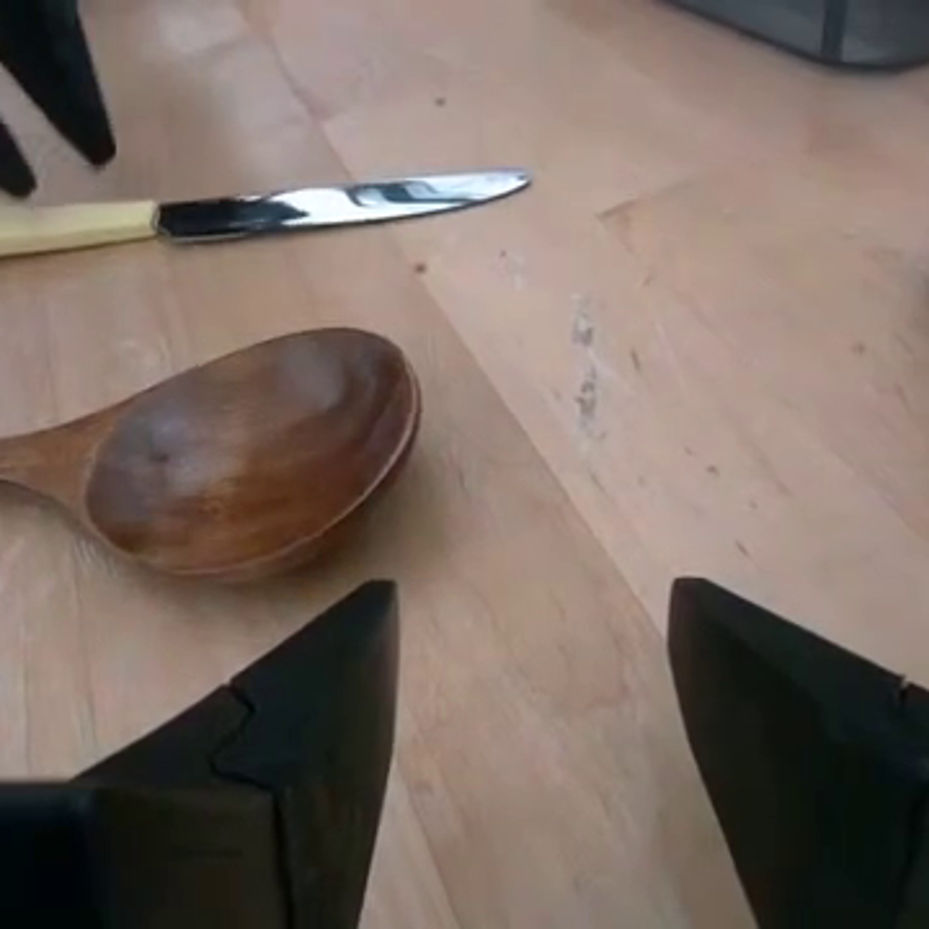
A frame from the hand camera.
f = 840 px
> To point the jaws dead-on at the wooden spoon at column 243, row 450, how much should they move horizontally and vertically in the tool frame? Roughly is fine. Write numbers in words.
Five centimetres to the left and one centimetre up
